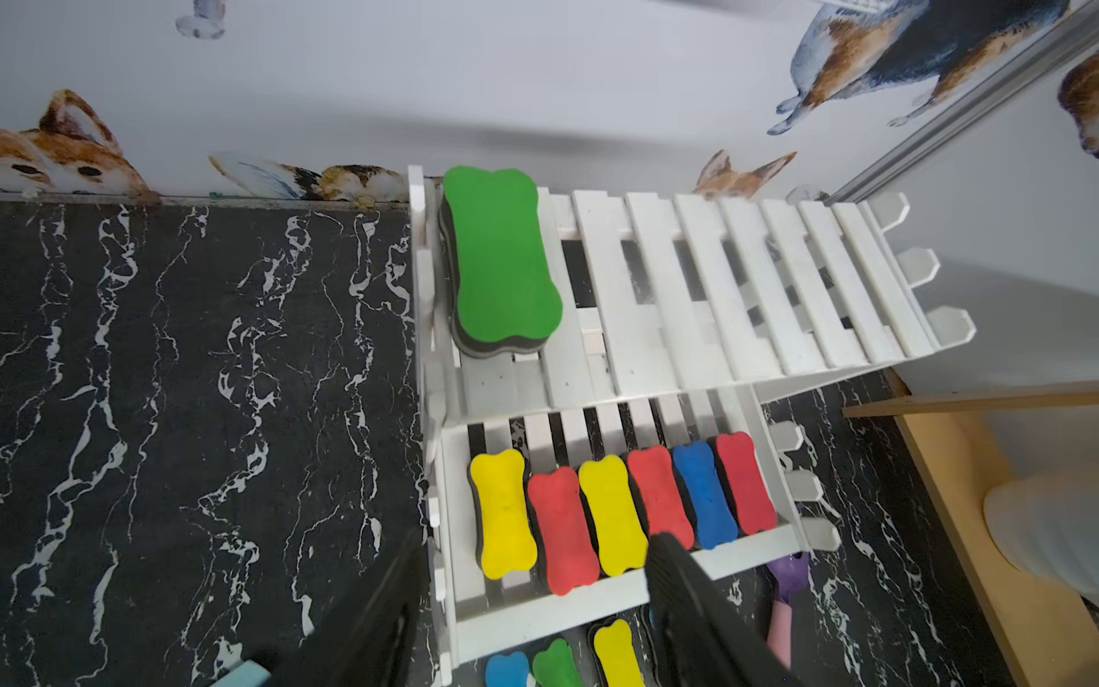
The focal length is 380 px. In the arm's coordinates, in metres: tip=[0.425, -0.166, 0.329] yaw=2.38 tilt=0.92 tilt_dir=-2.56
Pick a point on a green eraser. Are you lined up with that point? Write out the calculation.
Green eraser: at (509, 299)
Where the gripper would land if lowered vertically: (461, 531)
Offset right in the image ≈ -0.006 m, ignoring height (the point only appears right of the landing spot because of the viewpoint)
Offset up in the image ≈ 0.074 m
Image right, in the arm's axes = (cos(yaw), sin(yaw)) = (cos(2.38), sin(2.38)) = (-0.724, 0.690)
Image up, in the arm's axes = (-sin(yaw), cos(yaw)) = (-0.690, -0.724)
Move = offset right · image right + offset up · image up = -0.006 · (-0.724, 0.690) + 0.074 · (-0.690, -0.724) = (-0.047, -0.058) m
Target = tip + move = (0.425, -0.166) + (-0.047, -0.058) = (0.378, -0.224) m
Length of the move = √((-0.047)² + (-0.058)²) = 0.075 m
Lined up (within 0.02 m)? 0.075 ≥ 0.02, so no
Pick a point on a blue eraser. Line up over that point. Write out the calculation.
Blue eraser: at (692, 456)
Where the gripper would land if lowered vertically: (461, 531)
Offset right in the image ≈ 0.171 m
Offset up in the image ≈ 0.047 m
Image right, in the arm's axes = (cos(yaw), sin(yaw)) = (cos(2.38), sin(2.38)) = (-0.724, 0.690)
Image up, in the arm's axes = (-sin(yaw), cos(yaw)) = (-0.690, -0.724)
Move = offset right · image right + offset up · image up = 0.171 · (-0.724, 0.690) + 0.047 · (-0.690, -0.724) = (-0.156, 0.084) m
Target = tip + move = (0.425, -0.166) + (-0.156, 0.084) = (0.269, -0.082) m
Length of the move = √((-0.156)² + 0.084²) = 0.177 m
Lined up already (within 0.02 m)? 0.177 ≥ 0.02, so no
